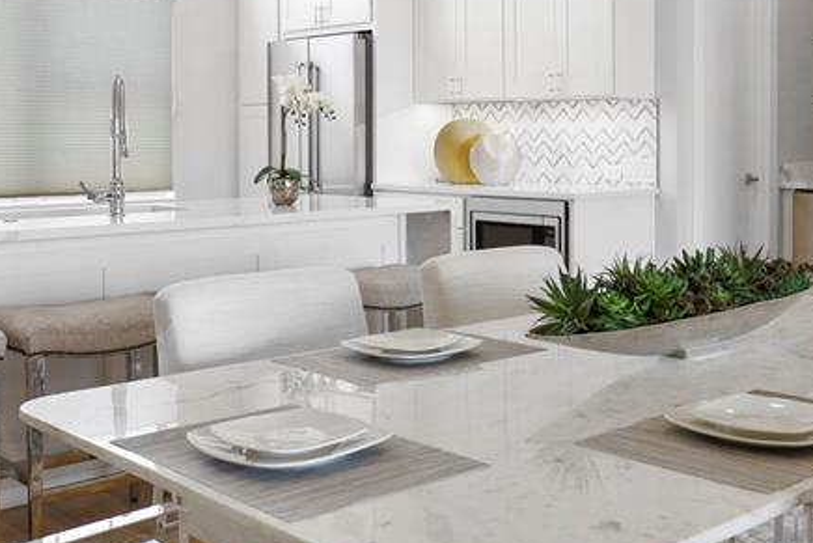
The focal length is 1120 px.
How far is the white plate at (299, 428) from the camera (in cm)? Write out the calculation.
Edge pixels: (214, 441), (368, 424)
Actual size ≈ 19.4 cm
Apparent size = sqrt((368 - 214)^2 + (441 - 424)^2) = 155 px
Depth = focal length * actual size / apparent size = 1120 * 19.4 / 155 = 140.2 cm
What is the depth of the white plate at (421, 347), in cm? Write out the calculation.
Edge pixels: (342, 345), (480, 345)
Actual size ≈ 23.7 cm
Apparent size = 480 - 342 = 138 px
Depth = focal length * actual size / apparent size = 1120 * 23.7 / 138 = 192.3 cm
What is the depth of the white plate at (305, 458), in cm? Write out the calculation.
Edge pixels: (187, 441), (389, 440)
Actual size ≈ 24.3 cm
Apparent size = sqrt((389 - 187)^2 + (441 - 440)^2) = 202 px
Depth = focal length * actual size / apparent size = 1120 * 24.3 / 202 = 134.7 cm
